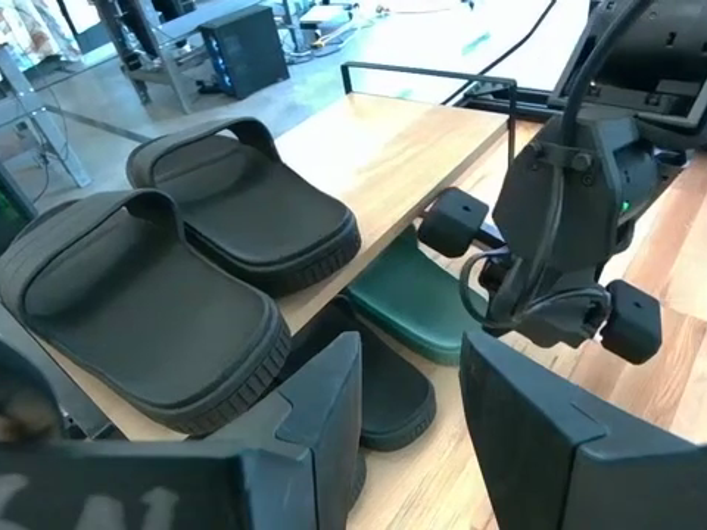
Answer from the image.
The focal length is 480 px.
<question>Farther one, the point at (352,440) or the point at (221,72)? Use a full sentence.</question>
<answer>Between the point at (221,72) and the point at (352,440), the one that lies farther from the camera is the point at (221,72).</answer>
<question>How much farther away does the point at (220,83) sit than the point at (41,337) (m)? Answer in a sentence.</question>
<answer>The depth of the point at (220,83) minus the depth of the point at (41,337) comes out to 3.17 metres.</answer>
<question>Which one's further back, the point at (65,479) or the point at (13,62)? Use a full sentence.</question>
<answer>Given the point at (65,479) and the point at (13,62), the farther one from the lens is the point at (13,62).</answer>
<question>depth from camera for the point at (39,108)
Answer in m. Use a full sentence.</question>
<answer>The camera sees the point at (39,108) at a depth of 2.57 metres.</answer>
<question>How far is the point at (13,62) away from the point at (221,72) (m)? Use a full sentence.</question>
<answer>The 3D distance between the point at (13,62) and the point at (221,72) comes to 1.27 metres.</answer>
